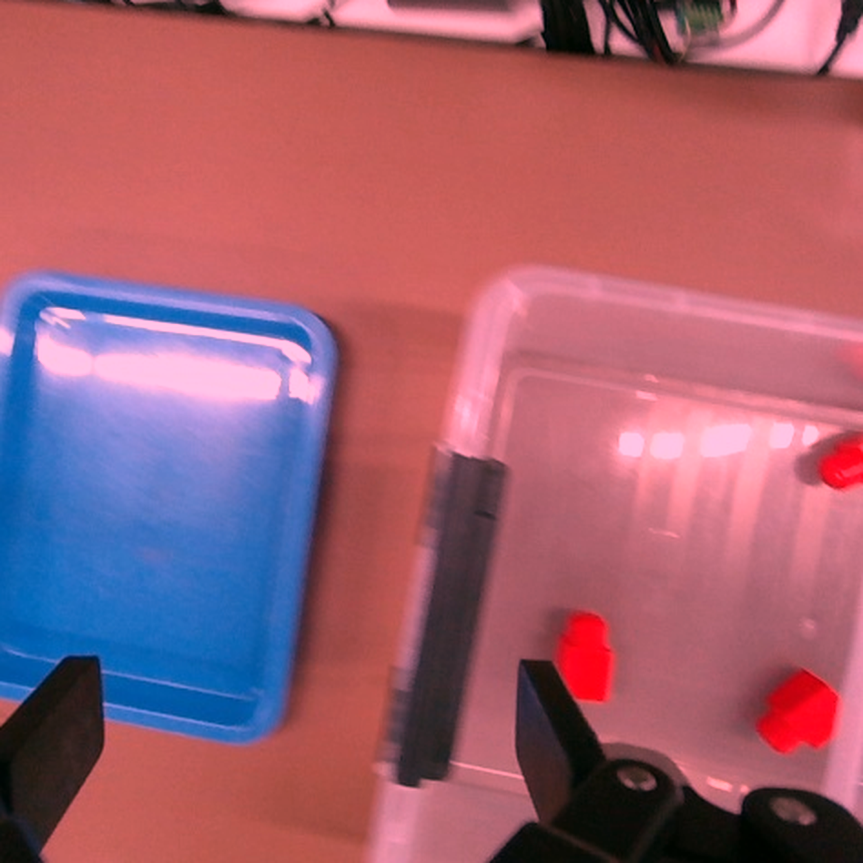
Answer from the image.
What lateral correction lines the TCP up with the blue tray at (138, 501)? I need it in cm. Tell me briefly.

Estimate: 16.0 centimetres to the left.

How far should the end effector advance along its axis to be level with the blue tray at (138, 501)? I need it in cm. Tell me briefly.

39.2 centimetres ahead.

